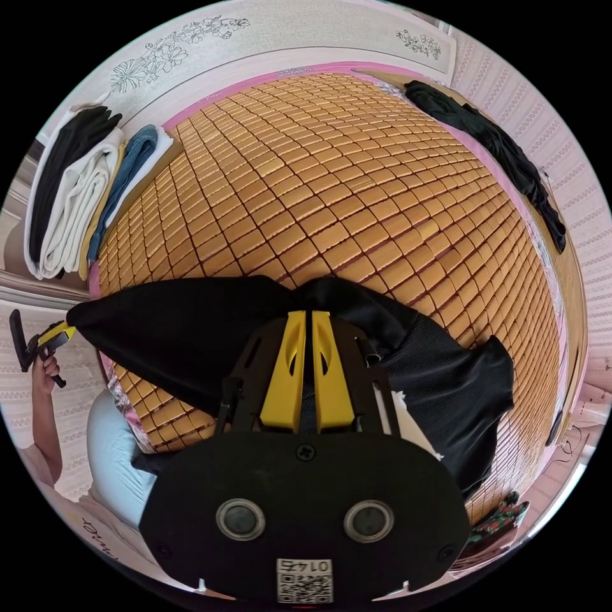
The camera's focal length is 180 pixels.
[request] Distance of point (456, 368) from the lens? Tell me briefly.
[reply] The scene depth at point (456, 368) is 0.149 m.
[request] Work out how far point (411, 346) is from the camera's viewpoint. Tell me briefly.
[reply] The z-distance from the camera to point (411, 346) is 0.147 m.
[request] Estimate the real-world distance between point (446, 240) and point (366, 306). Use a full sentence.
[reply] Point (366, 306) lies at a distance from point (446, 240) of about 0.145 m.
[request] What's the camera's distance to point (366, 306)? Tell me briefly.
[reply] The scene depth at point (366, 306) is 0.150 m.
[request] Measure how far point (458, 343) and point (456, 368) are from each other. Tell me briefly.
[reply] Point (458, 343) and point (456, 368) are 0.027 m apart.
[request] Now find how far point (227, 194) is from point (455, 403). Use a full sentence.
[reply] Taking depth into account, point (455, 403) and point (227, 194) are 0.375 m apart.
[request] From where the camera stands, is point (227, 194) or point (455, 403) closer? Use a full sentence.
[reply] Of point (227, 194) and point (455, 403), the camera is closer to point (455, 403).
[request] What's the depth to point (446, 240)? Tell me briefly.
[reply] Point (446, 240) appears at a camera distance of 0.168 m.
